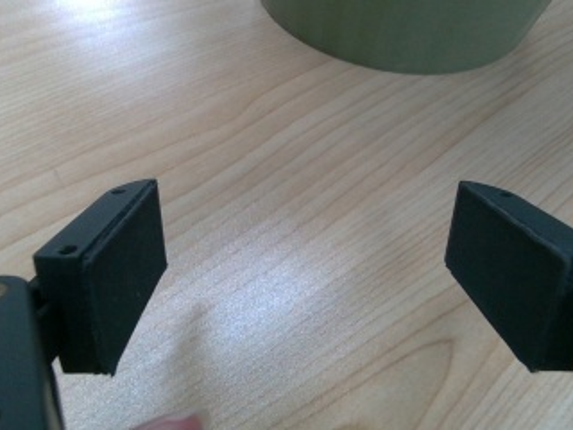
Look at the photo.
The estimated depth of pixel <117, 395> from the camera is 11.3 cm.
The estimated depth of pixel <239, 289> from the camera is 13.2 cm.
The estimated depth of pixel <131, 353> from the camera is 11.9 cm.
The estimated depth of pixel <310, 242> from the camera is 14.3 cm.
